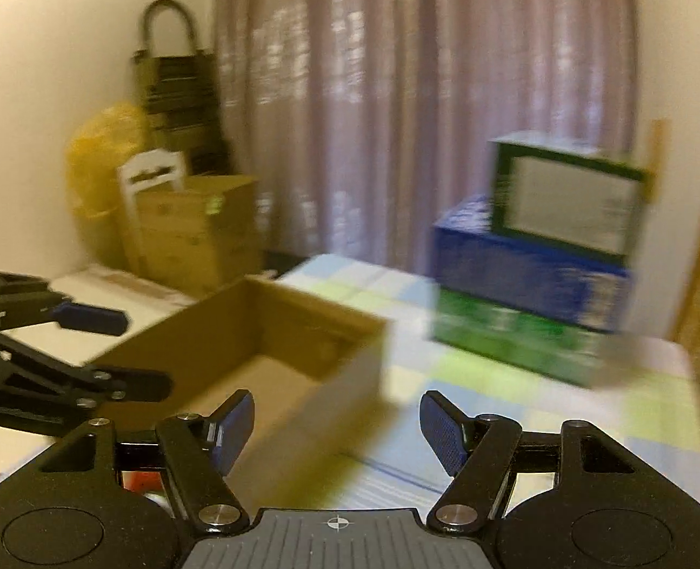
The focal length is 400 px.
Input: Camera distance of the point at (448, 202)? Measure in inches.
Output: The camera is 60.8 in from the point at (448, 202).
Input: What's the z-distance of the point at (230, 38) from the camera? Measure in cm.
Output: Depth: 171.0 cm.
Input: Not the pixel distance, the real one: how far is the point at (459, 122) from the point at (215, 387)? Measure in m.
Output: About 1.302 m apart.
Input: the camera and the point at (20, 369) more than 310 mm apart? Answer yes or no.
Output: No
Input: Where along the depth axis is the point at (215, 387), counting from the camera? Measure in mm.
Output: I'd estimate 513 mm.
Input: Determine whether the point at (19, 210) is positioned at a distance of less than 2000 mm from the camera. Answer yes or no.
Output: Yes
